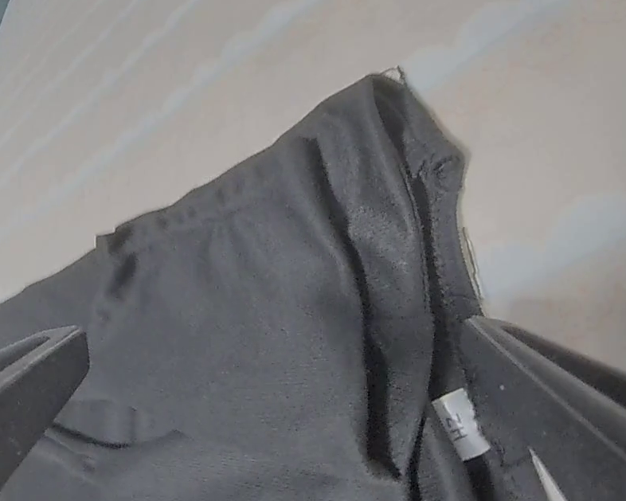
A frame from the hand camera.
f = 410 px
Q: Tell me the distance between the camera and pixel (264, 382). Use a full sentence.
A: Pixel (264, 382) sits 0.160 metres from the camera.
Q: How far is pixel (49, 214) from me, looking through this camera? Use a full sentence.
A: Seen from the camera, pixel (49, 214) lies at a depth of 0.323 metres.
Q: does pixel (461, 62) sit closer to the lens than pixel (330, 11) does
Return a boolean.
A: True
